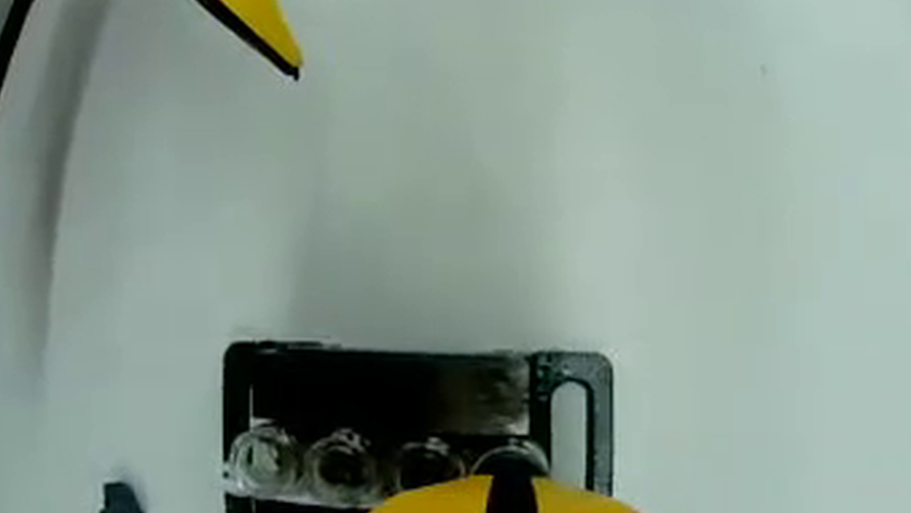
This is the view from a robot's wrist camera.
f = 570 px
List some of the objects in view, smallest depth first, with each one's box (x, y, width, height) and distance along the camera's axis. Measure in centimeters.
clear glass jar: [304, 430, 80, 78]; 13.7 cm
clear glass jar: [390, 438, 75, 54]; 13.9 cm
clear glass jar: [226, 422, 78, 75]; 13.9 cm

